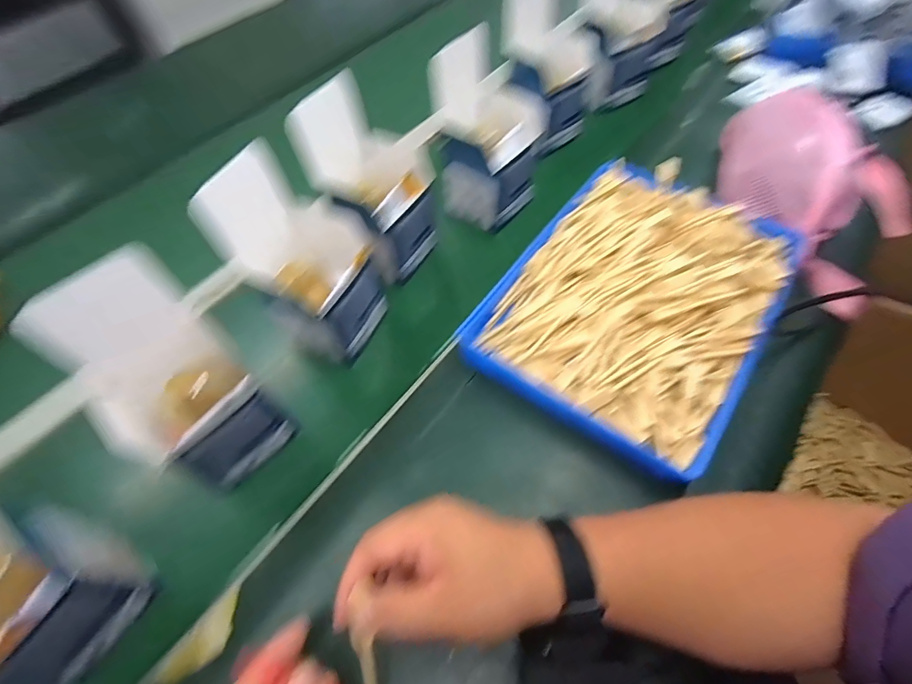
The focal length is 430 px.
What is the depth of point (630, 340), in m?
0.421
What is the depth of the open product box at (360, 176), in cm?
45.5
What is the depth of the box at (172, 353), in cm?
34.6
